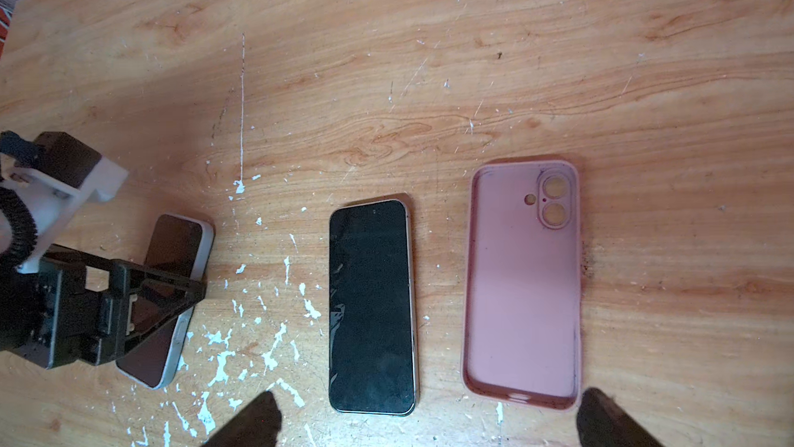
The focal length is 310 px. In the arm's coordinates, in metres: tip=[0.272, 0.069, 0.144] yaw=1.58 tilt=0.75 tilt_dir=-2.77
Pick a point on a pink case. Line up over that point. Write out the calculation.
Pink case: at (522, 351)
Going straight down, the gripper lands at: (486, 348)
Gap right in the image ≈ 0.023 m
Gap up in the image ≈ -0.001 m
Image right, in the arm's axes = (cos(yaw), sin(yaw)) = (cos(1.58), sin(1.58)) = (-0.009, 1.000)
Image up, in the arm's axes = (-sin(yaw), cos(yaw)) = (-1.000, -0.009)
Move = gap right * image right + gap up * image up = 0.023 * (-0.009, 1.000) + (-0.001) * (-1.000, -0.009) = (0.001, 0.023) m
Goal = tip + move = (0.272, 0.069) + (0.001, 0.023) = (0.273, 0.092) m
Length of the move = sqrt(0.001^2 + 0.023^2) = 0.023 m
Lined up before moving (within 0.02 m)? 0.023 >= 0.02, so no
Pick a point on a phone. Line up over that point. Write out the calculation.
Phone: at (373, 372)
Going straight down, the gripper lands at: (486, 348)
Gap right in the image ≈ -0.082 m
Gap up in the image ≈ -0.017 m
Image right, in the arm's axes = (cos(yaw), sin(yaw)) = (cos(1.58), sin(1.58)) = (-0.009, 1.000)
Image up, in the arm's axes = (-sin(yaw), cos(yaw)) = (-1.000, -0.009)
Move = gap right * image right + gap up * image up = -0.082 * (-0.009, 1.000) + (-0.017) * (-1.000, -0.009) = (0.018, -0.082) m
Goal = tip + move = (0.272, 0.069) + (0.018, -0.082) = (0.290, -0.013) m
Length of the move = sqrt(0.018^2 + (-0.082)^2) = 0.084 m
Lined up before moving (within 0.02 m)? 0.084 >= 0.02, so no
